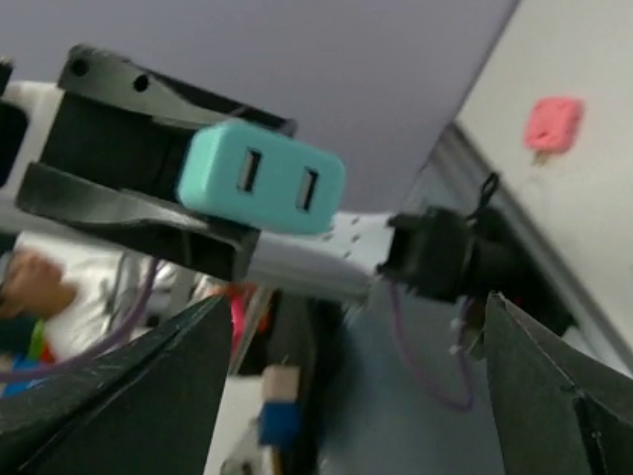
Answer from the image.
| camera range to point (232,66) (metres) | 0.754 |
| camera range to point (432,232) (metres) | 0.538 |
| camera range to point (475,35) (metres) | 0.775 |
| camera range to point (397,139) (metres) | 0.845 |
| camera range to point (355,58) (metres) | 0.770 |
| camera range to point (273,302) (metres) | 1.462 |
